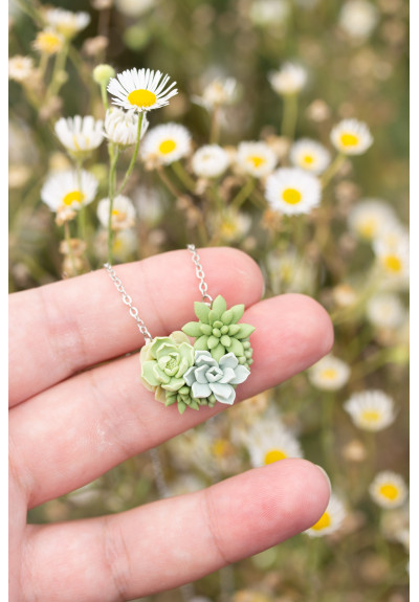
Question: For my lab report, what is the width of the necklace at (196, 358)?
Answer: ~0.023 m.

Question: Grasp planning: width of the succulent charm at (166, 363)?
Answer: ~0.009 m.

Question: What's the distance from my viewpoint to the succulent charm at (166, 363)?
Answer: ~0.174 m.

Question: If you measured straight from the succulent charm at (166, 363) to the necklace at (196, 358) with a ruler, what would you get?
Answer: ~0.006 m.

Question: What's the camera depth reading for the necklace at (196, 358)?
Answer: ~0.176 m.

